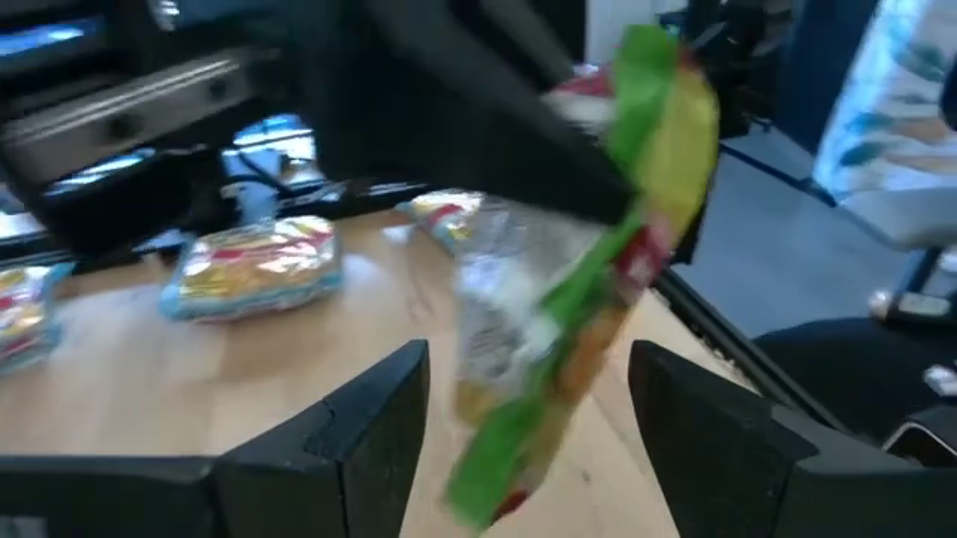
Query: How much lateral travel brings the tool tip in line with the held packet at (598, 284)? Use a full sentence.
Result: The horizontal offset in the image from the tool tip to the held packet at (598, 284) is 1.5 centimetres right.
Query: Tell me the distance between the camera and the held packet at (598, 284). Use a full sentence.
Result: The camera is separated from the held packet at (598, 284) by 10.7 centimetres.
